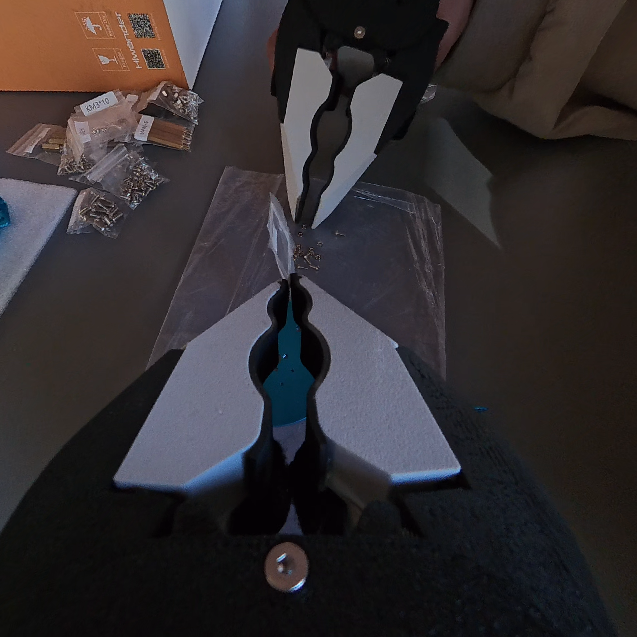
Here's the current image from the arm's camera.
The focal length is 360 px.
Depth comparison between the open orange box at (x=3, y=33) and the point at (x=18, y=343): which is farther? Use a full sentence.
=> Of the open orange box at (x=3, y=33) and the point at (x=18, y=343), the one sitting further away is the open orange box at (x=3, y=33).
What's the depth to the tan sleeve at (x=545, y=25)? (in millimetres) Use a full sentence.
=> From the lens, the tan sleeve at (x=545, y=25) is about 261 millimetres away.
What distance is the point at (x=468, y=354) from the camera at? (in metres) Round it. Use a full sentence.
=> The camera is separated from the point at (x=468, y=354) by 0.23 metres.
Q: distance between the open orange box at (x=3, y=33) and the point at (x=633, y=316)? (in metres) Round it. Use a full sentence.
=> From the open orange box at (x=3, y=33) to the point at (x=633, y=316) it is 0.52 metres.
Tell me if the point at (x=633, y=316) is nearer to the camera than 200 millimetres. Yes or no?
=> No.
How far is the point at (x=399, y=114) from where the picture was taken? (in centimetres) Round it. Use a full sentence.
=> The point at (x=399, y=114) has a depth from the camera of 22 centimetres.
